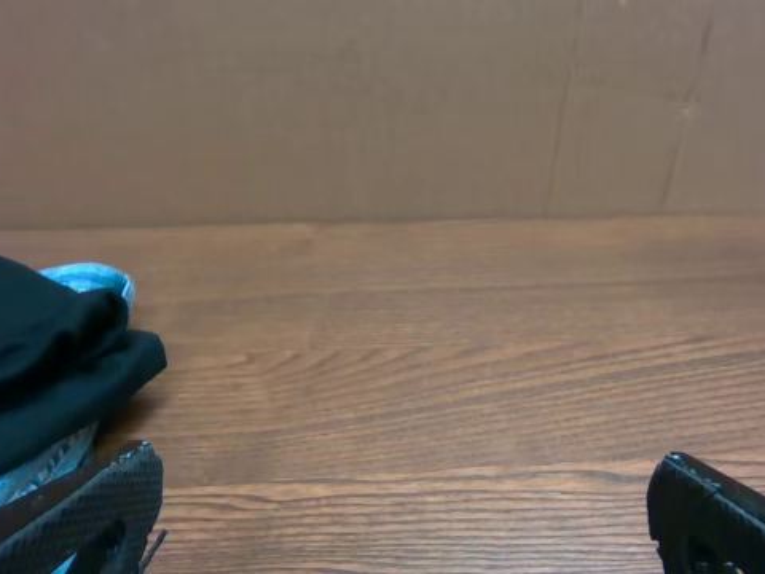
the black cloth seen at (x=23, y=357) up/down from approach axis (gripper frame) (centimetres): 7 down
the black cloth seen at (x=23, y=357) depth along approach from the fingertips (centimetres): 14
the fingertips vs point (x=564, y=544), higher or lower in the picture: higher
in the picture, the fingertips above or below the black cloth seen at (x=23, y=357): below
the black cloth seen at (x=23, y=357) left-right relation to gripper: left
